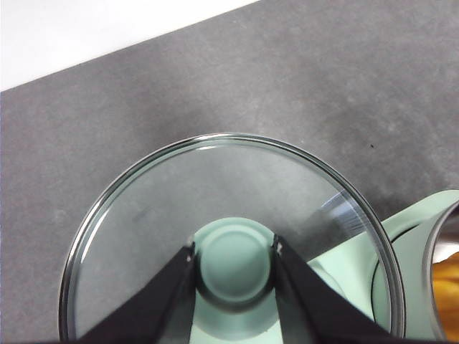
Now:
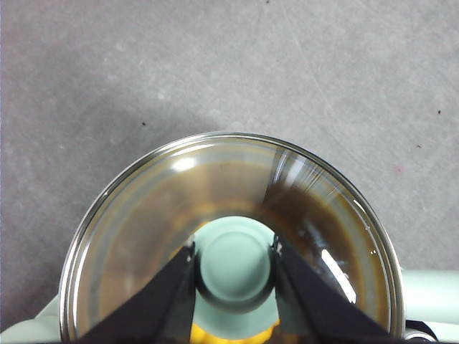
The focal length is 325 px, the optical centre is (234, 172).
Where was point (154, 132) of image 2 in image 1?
[380, 156]
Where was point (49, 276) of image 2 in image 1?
hidden
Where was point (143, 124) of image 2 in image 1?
[372, 146]
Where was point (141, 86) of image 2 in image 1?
[375, 114]
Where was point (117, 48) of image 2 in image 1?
[359, 77]
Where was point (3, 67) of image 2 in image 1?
[265, 63]
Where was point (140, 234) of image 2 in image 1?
out of view
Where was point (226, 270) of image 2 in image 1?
moved
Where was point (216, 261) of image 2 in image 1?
moved
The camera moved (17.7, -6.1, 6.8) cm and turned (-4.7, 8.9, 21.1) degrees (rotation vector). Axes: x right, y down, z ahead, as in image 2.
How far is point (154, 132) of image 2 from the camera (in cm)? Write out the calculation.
Match in image 1: (380, 156)
Lens distortion: small
With the camera's turn undone = (380, 156) rotated by (4.7, -8.9, -21.1) degrees = (306, 90)
Disparity in x = 306 − 154 = 152 px
Pixels from centre = 306 − 234 = 72 px
Depth = (focal length × move right − pixels from centre × move ahead) ÷ disparity = (325 × 17.7 − 72 × 6.8) ÷ 152 = (5752.5 − 489.6) ÷ 152 = 5262.9 ÷ 152 = 34.6 cm
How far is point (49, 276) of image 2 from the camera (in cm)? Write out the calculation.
Match in image 1: hidden, so can't triangulate
Depth ≈ 29.7 cm
